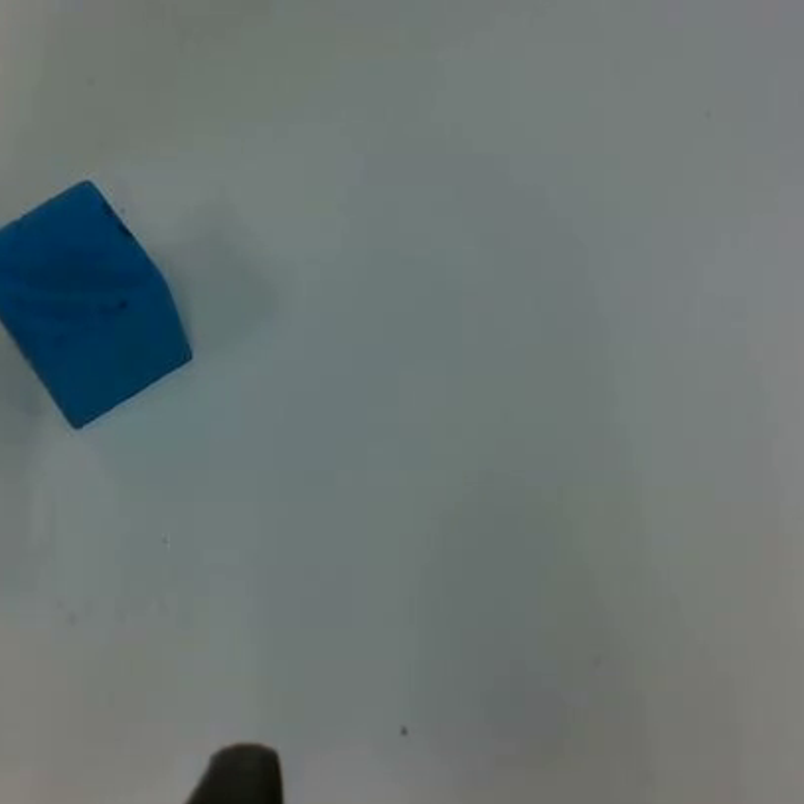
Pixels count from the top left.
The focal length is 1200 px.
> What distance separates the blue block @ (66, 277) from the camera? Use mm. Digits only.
380
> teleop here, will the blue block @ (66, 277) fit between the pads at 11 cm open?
Yes.
